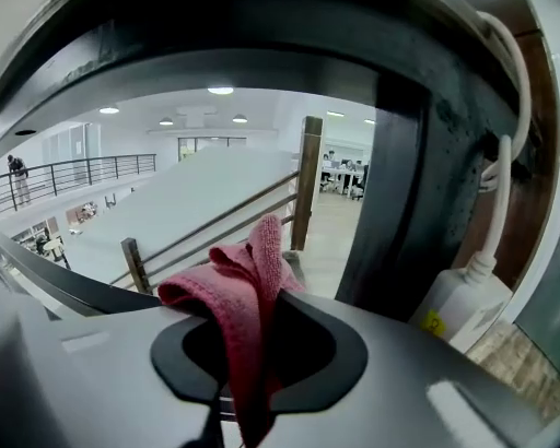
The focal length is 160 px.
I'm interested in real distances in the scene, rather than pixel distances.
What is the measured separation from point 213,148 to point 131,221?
1168mm

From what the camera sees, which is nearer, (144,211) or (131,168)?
(144,211)

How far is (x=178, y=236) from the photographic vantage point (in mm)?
1414

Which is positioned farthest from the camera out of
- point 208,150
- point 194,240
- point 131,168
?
point 131,168

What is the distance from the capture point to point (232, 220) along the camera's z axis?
1387 millimetres

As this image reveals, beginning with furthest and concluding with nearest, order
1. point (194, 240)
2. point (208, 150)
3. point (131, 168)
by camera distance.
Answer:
point (131, 168), point (194, 240), point (208, 150)

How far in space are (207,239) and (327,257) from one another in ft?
3.60

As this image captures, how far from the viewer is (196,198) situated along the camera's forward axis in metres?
1.29

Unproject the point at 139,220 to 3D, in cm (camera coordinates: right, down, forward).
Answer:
(-140.3, -1.6, 131.8)

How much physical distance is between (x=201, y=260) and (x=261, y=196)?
0.89 meters

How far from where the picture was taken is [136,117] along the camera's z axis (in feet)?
11.69

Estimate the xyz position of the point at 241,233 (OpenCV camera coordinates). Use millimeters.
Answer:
(-348, 85, 1444)

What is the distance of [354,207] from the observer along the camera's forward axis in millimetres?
3060

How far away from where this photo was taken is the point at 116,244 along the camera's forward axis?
4.566 ft

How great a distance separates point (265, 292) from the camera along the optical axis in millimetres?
94

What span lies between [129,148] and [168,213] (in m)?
5.25

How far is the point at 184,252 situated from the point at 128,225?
0.70m

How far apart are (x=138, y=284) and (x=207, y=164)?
1.67 metres

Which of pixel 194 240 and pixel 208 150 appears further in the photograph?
pixel 194 240

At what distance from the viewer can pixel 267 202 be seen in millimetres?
1357

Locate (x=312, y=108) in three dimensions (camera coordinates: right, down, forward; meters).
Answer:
(0.433, -1.463, 1.799)

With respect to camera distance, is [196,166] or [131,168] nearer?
[196,166]

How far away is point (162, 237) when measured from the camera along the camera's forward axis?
1.41 meters
